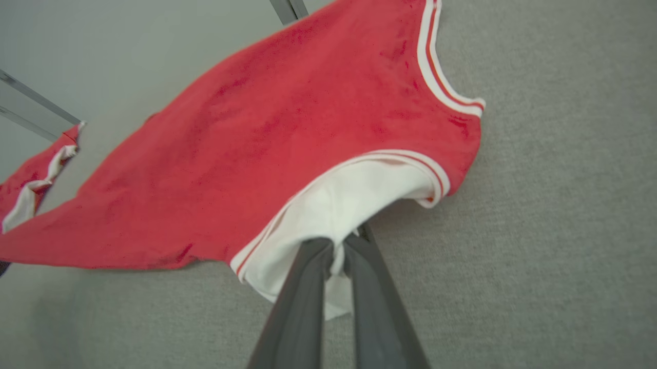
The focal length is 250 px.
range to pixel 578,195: 137 millimetres.
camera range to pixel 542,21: 200 millimetres.
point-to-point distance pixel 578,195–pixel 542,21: 158 millimetres.
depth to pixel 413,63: 211 millimetres.
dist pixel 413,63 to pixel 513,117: 88 millimetres.
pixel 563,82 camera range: 169 millimetres.
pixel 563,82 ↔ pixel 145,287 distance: 373 millimetres.
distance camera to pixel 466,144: 157 millimetres.
